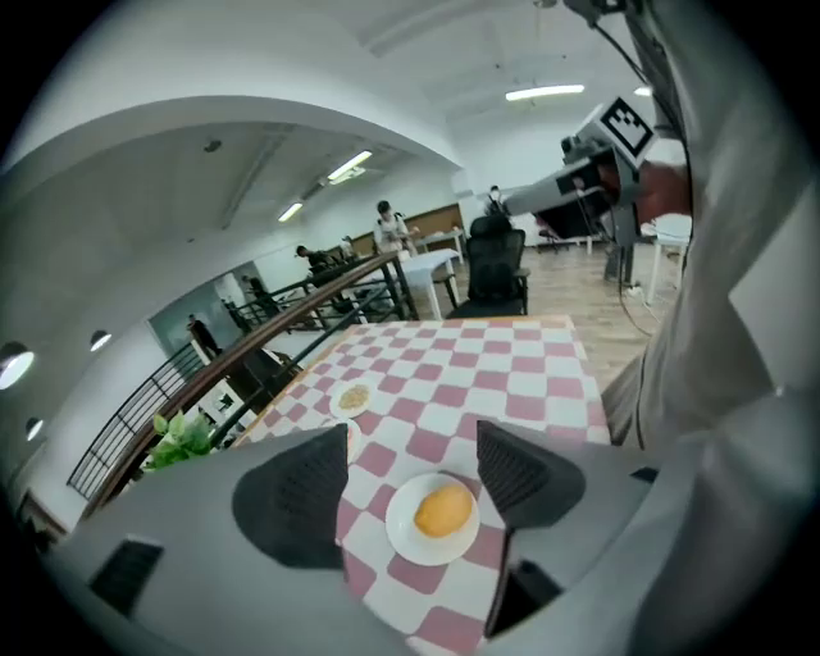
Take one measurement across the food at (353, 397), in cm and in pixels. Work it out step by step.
Real size ≈ 9.5 cm
Edges: (340, 406), (368, 389)
Apparent size = √((368 - 340)² + (406 - 389)²) = 33 px
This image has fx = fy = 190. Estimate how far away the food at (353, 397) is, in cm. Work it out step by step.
Distance from the camera = focal length × real size / apparent size = 190 × 9.5 / 33 = 54.7 cm
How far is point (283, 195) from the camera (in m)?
3.879
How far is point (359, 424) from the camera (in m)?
0.458
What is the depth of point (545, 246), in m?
3.690
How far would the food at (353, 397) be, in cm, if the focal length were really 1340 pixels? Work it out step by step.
Distance from the camera = focal length × real size / apparent size = 1340 × 9.5 / 33 = 385.8 cm
